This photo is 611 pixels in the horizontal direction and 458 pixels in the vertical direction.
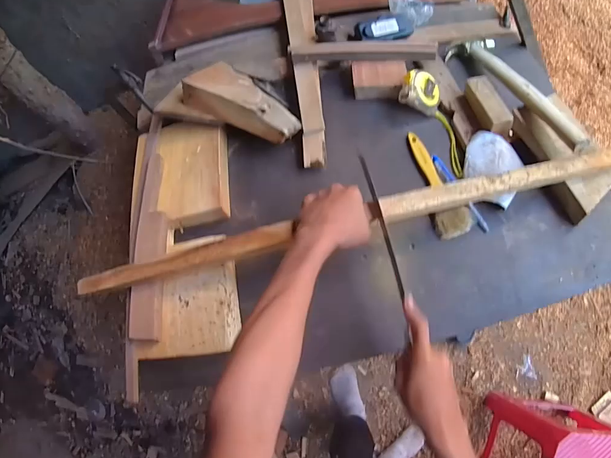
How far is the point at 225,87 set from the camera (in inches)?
21.42

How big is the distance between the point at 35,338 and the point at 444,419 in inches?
70.60

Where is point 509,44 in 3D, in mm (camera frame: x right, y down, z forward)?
(401, -375, 601)

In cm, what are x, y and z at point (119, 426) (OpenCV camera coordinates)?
(-75.2, 77.0, 119.8)

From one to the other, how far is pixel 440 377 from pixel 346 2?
0.721 meters

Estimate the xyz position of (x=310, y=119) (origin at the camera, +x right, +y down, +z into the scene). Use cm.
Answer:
(0.7, -17.0, 56.3)

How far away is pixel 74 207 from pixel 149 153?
1202 millimetres

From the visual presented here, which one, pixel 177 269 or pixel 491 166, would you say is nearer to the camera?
pixel 177 269

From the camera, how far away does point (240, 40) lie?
69.3 centimetres

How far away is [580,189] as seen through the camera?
44.1 cm

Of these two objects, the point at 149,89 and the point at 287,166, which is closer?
the point at 287,166

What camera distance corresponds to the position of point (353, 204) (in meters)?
0.420

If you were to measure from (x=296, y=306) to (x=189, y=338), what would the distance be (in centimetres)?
21.4

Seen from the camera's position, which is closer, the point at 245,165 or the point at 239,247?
the point at 239,247

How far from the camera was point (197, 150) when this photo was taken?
571 millimetres

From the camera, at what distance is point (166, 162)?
1.897 feet

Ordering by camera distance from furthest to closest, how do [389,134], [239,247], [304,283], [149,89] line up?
[149,89], [389,134], [239,247], [304,283]

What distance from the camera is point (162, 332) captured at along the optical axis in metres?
0.471

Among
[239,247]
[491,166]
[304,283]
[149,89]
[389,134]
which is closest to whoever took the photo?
[304,283]

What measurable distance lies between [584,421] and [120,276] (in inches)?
51.13

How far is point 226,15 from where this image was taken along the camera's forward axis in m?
0.728

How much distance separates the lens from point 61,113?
1.180m

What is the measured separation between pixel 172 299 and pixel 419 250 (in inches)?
13.66
